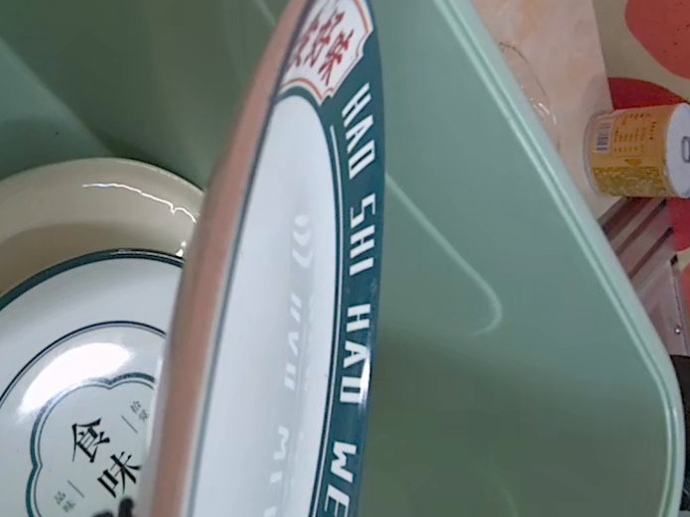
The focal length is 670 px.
Question: In this picture, how far from the camera is the spot at pixel (353, 279)? Give it in m. Use a full sentence.
Answer: The camera is separated from the spot at pixel (353, 279) by 0.196 meters.

Question: The spot at pixel (412, 259) to the spot at pixel (686, 246), how far? Give it in m. Use a full sentence.
Answer: Measured point to point, the spot at pixel (412, 259) and the spot at pixel (686, 246) are 0.619 meters apart.

Question: Which object, the spot at pixel (639, 432) or the spot at pixel (686, 246), has more distance to the camera? Use a full sentence.
Answer: Of the spot at pixel (639, 432) and the spot at pixel (686, 246), the one with the larger depth is the spot at pixel (686, 246).

Question: What depth does the camera see the spot at pixel (92, 300) at? Give it in m. Use a full sentence.
Answer: The distance between the lens and the spot at pixel (92, 300) is 0.271 meters.

Question: The spot at pixel (412, 259) closer than 0.56 meters to the lens? (yes/no)
Answer: Yes

Question: As seen in the photo, which lies farther from the camera: the spot at pixel (39, 165) or the spot at pixel (652, 255)? Use a full sentence.
Answer: In terms of distance to the camera, between the spot at pixel (39, 165) and the spot at pixel (652, 255) the larger belongs to the spot at pixel (652, 255).

